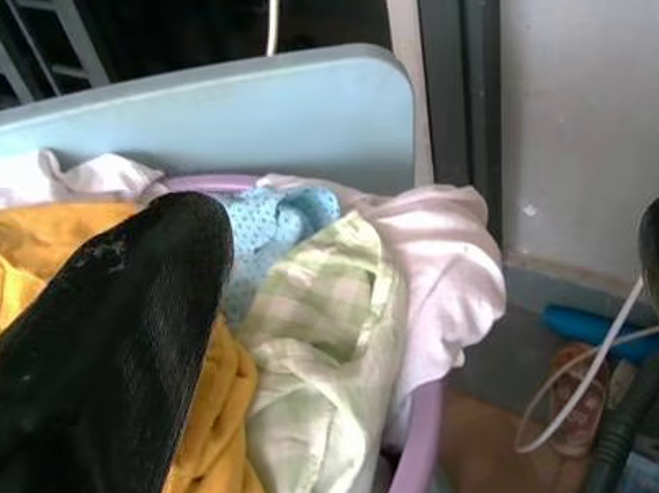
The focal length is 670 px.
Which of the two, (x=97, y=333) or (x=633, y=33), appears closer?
(x=97, y=333)

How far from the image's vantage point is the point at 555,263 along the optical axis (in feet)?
3.167

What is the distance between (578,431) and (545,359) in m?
0.124

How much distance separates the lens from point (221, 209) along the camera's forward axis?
0.342 ft

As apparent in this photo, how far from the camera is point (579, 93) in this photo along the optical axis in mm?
753

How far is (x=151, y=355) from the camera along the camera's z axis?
0.076 m

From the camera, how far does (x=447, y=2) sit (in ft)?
2.230

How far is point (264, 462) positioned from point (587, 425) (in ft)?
2.558

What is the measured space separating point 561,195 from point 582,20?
242 millimetres

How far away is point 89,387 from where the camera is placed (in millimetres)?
65

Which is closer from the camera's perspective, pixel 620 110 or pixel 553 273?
pixel 620 110

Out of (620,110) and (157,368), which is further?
(620,110)

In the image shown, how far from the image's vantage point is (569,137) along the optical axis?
31.28 inches

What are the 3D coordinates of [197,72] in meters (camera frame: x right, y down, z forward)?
(-0.070, -0.092, 0.355)

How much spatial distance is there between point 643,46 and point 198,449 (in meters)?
0.660

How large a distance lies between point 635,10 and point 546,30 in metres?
0.099

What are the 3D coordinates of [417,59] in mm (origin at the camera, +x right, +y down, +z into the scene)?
(106, -226, 785)

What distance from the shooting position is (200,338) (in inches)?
3.65

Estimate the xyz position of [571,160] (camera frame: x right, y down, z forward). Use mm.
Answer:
(306, -108, 812)

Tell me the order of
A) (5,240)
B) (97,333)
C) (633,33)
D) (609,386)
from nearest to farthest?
1. (97,333)
2. (5,240)
3. (633,33)
4. (609,386)

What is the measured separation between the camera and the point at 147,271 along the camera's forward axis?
0.252ft

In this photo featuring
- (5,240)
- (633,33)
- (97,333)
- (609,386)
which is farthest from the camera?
(609,386)
